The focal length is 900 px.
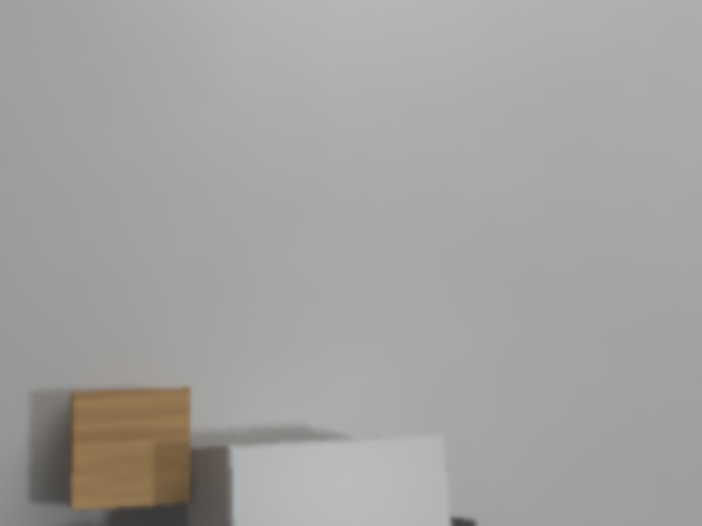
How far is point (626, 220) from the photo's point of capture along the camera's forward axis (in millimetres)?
325

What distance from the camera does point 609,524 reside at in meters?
0.30

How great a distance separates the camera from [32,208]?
261 millimetres

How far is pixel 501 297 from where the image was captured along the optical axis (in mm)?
302

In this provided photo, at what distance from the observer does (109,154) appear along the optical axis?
27.1cm

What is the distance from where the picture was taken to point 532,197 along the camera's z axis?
31.4cm

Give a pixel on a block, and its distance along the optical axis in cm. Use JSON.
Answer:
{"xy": [129, 447], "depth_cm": 22.8}

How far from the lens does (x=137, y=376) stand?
10.26 inches
